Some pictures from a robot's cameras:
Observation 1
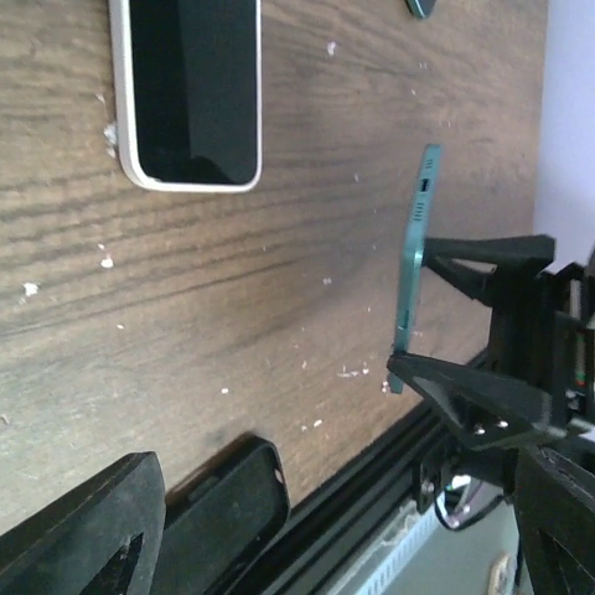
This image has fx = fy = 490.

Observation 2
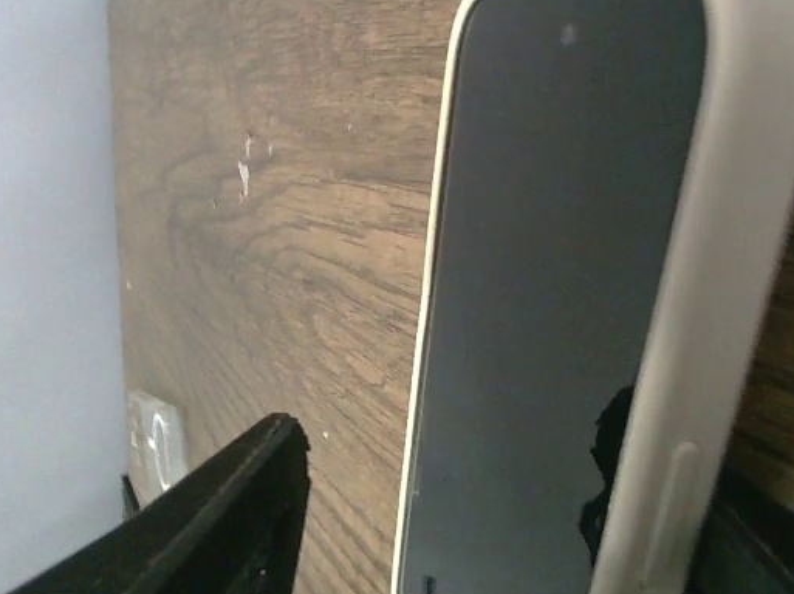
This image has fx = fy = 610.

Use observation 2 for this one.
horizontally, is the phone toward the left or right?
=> Right.
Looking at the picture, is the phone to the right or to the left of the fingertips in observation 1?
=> Left.
